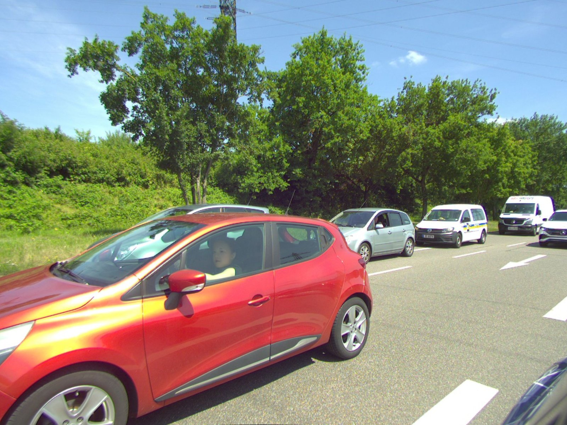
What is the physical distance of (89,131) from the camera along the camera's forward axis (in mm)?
23703

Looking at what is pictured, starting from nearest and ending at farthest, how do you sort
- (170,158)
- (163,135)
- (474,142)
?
1. (163,135)
2. (170,158)
3. (474,142)

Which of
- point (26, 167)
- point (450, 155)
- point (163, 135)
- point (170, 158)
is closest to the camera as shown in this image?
point (163, 135)

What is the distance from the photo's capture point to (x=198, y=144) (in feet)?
44.7

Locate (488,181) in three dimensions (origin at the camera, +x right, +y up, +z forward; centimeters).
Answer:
(1972, 294, 3536)

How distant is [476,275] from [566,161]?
48.3 metres

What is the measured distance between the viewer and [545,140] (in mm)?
45129

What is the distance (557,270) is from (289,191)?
19.9 m

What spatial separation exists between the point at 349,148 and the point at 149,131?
1719cm

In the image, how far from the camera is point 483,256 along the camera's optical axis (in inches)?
460

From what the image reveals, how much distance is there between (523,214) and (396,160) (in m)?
8.58

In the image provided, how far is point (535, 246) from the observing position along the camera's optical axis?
15.5 meters

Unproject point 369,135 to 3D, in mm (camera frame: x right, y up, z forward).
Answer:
(6229, 5419, 26057)

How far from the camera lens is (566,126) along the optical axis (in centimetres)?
4655

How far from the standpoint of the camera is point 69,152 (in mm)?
19449

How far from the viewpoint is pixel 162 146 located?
11426 mm

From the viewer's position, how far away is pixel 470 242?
16.8m

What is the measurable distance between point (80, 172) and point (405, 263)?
18.4m

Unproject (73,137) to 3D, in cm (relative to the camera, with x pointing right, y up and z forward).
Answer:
(-1411, 487, 2272)

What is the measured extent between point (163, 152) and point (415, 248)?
1003cm

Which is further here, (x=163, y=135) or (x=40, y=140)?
(x=40, y=140)

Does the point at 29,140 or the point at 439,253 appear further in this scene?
the point at 29,140

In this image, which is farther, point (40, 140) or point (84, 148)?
point (84, 148)
